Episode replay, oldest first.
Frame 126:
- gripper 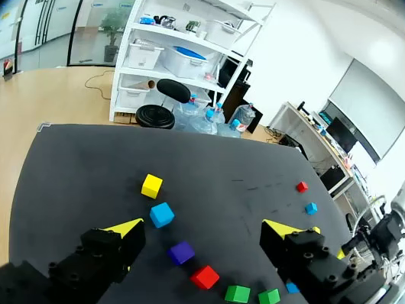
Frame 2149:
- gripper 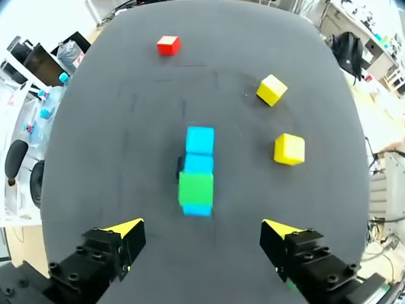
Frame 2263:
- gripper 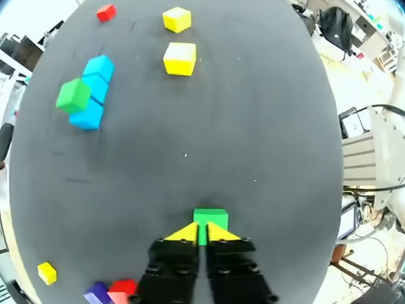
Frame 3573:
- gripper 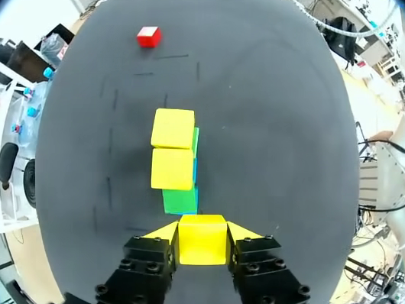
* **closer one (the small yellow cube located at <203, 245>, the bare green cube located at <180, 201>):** the small yellow cube
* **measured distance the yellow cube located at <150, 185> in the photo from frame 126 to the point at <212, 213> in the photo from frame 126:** 138 mm
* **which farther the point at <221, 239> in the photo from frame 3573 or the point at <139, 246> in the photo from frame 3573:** the point at <221, 239> in the photo from frame 3573
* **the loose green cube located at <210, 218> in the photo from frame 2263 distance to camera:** 121 mm
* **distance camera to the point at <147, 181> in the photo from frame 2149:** 203 mm
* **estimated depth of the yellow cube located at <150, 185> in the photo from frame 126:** 273 mm
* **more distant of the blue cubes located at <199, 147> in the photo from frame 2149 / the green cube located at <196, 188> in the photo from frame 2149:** the blue cubes
